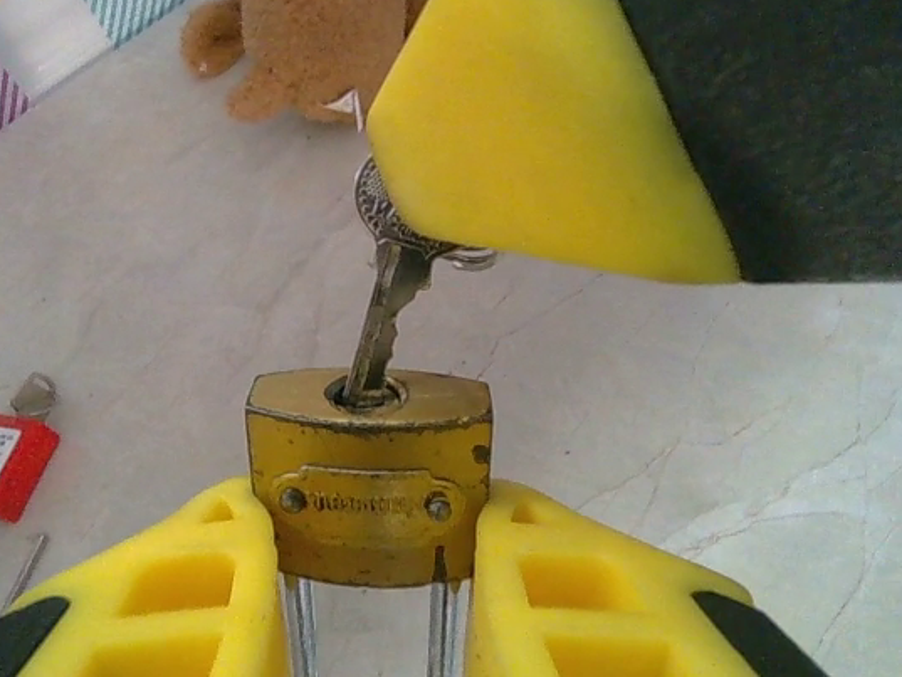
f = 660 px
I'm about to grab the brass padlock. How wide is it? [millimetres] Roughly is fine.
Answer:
30 mm.
